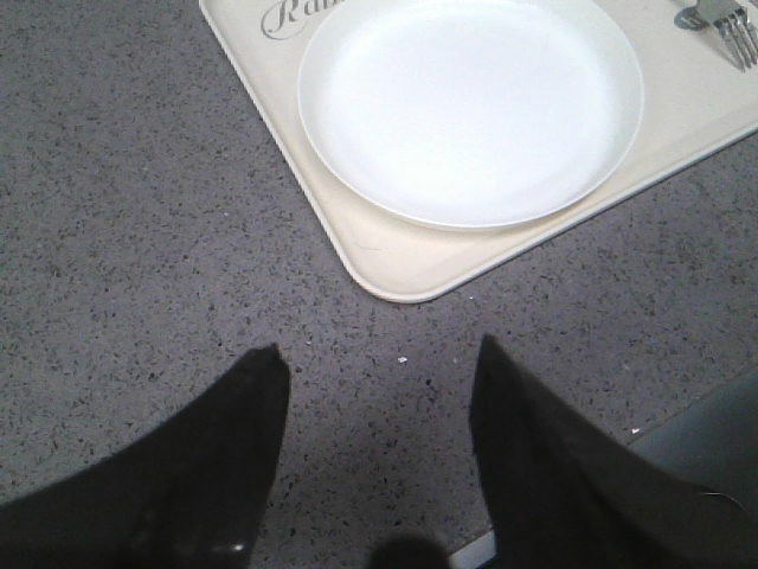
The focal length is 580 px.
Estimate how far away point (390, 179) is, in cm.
31.1
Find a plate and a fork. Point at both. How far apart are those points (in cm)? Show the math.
Plate: at (464, 113), depth ≈ 32.8 cm
Fork: at (732, 36), depth ≈ 33.7 cm
Difference across the image ≈ 16.2 cm
Depth difference = 33.7 - 32.8 = 0.9 cm
Distance = √(difference across the image² + depth difference²) = √(16.2² + 0.9²) = 16.2 cm
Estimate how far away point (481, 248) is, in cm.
29.0
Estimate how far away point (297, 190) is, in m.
0.315
